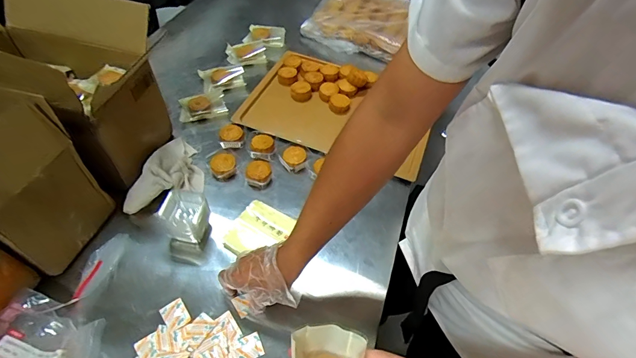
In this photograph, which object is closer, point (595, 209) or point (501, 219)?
point (595, 209)

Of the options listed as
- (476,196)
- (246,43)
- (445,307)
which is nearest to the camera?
(476,196)

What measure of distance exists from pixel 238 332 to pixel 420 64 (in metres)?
0.454

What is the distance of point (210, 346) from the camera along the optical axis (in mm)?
514

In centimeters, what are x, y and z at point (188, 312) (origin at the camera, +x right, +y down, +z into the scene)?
(-20.1, 20.8, 54.5)

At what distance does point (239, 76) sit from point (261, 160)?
11.49 inches

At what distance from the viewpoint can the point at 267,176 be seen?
69.3 centimetres

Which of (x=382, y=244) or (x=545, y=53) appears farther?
(x=382, y=244)

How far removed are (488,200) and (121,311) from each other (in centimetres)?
54.3

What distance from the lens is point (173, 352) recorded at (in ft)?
1.670

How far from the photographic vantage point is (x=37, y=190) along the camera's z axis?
48.3 cm

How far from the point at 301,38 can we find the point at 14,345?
0.931 meters

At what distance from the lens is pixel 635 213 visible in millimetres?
147

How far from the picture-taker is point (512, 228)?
308 millimetres

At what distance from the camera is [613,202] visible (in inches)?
6.09

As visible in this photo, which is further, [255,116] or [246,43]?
[246,43]

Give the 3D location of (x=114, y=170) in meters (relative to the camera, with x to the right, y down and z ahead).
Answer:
(-0.385, -0.015, 0.662)

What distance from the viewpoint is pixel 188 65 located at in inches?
36.32

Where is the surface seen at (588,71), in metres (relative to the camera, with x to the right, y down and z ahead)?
(0.150, -0.060, 0.194)

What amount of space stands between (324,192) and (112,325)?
0.382 metres

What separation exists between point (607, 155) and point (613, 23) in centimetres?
6.9

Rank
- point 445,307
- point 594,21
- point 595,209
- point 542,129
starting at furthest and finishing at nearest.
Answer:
point 445,307 → point 542,129 → point 594,21 → point 595,209

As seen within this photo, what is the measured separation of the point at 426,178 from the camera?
2.152ft
